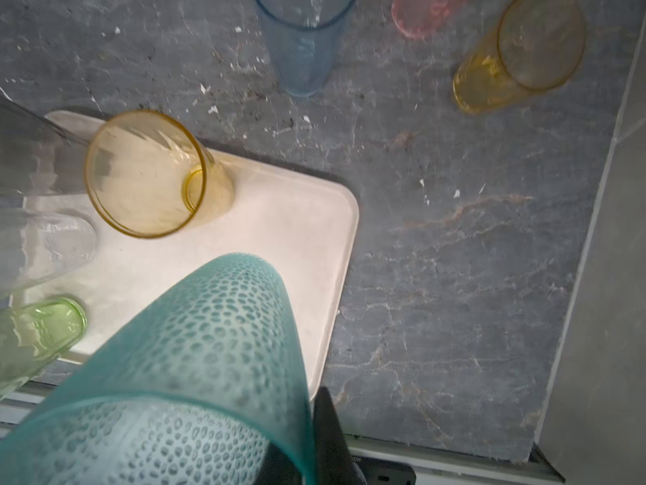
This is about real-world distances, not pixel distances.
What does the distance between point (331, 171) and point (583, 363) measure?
43.4cm

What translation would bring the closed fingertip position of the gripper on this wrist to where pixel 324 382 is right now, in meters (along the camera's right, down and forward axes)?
(0.007, 0.121, 0.264)

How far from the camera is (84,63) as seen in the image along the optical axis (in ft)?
0.980

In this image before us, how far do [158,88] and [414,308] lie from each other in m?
0.403

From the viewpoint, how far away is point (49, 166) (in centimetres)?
22.8

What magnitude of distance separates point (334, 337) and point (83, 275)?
0.317 m

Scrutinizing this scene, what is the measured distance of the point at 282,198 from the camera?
1.079ft

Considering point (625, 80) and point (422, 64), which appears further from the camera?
point (625, 80)

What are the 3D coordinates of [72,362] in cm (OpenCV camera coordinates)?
(-31.0, 13.9, 31.8)

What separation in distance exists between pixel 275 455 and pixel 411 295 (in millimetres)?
322

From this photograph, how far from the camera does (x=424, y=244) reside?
356mm

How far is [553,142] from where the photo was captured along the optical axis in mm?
361

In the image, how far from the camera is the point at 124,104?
307 mm

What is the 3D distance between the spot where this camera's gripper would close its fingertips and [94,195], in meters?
0.194

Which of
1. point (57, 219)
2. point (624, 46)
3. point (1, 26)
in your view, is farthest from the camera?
point (624, 46)

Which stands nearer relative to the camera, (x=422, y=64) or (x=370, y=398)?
(x=422, y=64)

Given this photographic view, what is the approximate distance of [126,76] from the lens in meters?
0.304

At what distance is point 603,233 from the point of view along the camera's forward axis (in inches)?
16.34

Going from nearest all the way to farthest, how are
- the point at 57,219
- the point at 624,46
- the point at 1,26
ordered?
the point at 57,219, the point at 1,26, the point at 624,46

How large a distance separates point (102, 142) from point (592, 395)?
615mm

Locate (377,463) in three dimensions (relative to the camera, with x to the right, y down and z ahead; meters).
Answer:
(0.072, 0.277, 0.366)

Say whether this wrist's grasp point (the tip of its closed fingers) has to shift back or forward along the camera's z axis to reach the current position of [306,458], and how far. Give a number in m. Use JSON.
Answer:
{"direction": "back", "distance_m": 0.029}

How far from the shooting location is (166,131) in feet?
0.662

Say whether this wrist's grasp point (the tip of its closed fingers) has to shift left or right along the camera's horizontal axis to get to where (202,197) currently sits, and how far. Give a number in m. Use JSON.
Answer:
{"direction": "left", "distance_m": 0.080}

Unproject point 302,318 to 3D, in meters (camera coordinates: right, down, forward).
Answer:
(-0.028, 0.091, 0.343)

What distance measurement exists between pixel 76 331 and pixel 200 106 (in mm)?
289
